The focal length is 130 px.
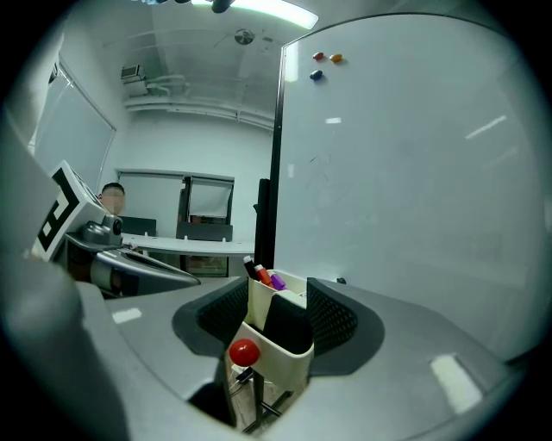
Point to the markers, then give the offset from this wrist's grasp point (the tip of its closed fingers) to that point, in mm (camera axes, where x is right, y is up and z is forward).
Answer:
(263, 278), offset (-12, -37, 72)

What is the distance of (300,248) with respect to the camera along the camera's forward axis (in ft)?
0.64

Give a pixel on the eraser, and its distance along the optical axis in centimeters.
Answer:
[286,326], 10.2 centimeters

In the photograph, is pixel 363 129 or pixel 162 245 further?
pixel 162 245

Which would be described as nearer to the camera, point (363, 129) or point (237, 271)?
point (363, 129)

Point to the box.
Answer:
(276, 369)

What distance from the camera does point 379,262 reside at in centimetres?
12.6

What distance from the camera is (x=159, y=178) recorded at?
1.61 m

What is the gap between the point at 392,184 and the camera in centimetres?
12.4

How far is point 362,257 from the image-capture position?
0.14 m

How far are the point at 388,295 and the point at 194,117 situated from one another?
283.9cm

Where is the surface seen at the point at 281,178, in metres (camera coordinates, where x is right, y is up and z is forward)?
(0.009, 0.070, 0.229)

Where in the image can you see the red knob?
(243, 352)

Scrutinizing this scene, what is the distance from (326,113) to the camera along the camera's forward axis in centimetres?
18.0

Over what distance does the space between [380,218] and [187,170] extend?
231.7 cm

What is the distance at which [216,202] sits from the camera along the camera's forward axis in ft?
6.86

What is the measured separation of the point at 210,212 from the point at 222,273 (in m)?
1.12

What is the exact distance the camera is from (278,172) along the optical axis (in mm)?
235

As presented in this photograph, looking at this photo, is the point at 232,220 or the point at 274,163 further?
the point at 232,220

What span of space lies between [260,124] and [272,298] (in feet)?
7.92

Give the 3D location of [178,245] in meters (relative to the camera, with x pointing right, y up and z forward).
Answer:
(-1.146, -0.327, 1.301)
